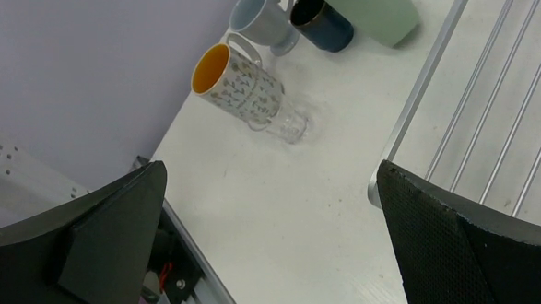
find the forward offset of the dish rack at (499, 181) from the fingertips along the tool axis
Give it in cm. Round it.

8 centimeters in the pointing direction.

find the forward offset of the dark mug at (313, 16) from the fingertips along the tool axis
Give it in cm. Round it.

37 centimeters in the pointing direction.

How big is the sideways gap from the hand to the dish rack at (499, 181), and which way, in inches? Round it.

8 inches to the right, approximately.

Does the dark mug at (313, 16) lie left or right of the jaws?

For the dark mug at (313, 16), it's right.

